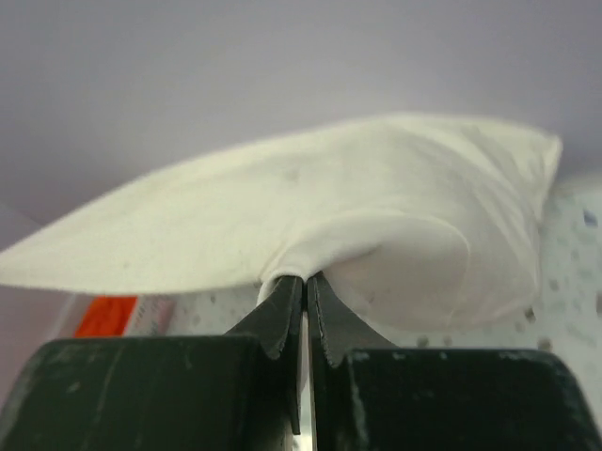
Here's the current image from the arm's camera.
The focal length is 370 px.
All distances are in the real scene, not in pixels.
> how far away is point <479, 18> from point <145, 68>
Somewhere around 38.3 cm.
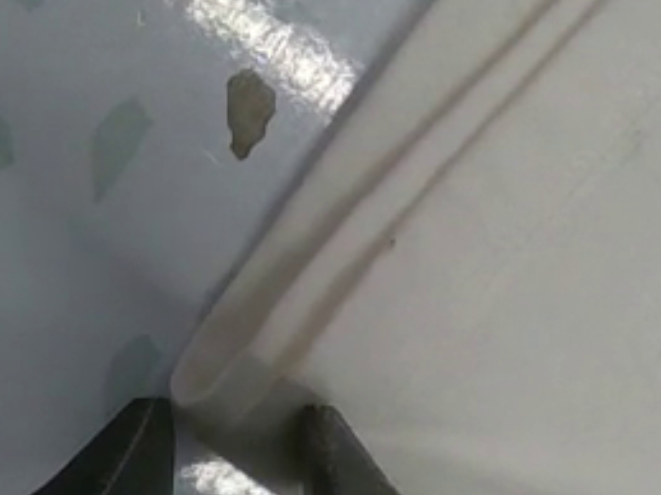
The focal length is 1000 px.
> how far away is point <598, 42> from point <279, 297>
Somewhere around 6.2 cm.
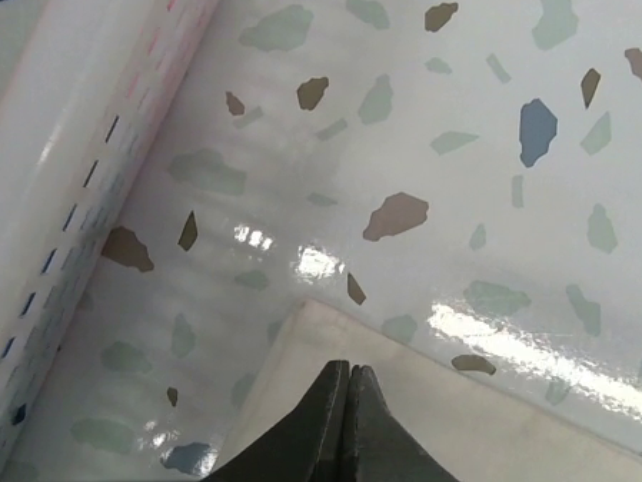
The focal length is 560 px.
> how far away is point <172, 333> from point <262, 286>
Somewhere around 3.3 cm.
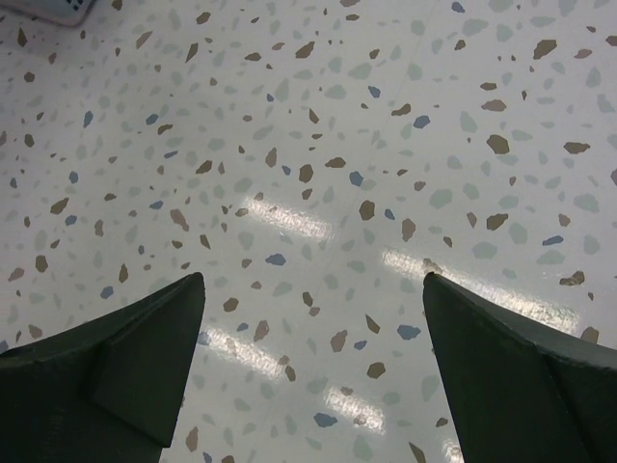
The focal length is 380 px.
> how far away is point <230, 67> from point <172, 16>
Somewhere around 11.6 cm.
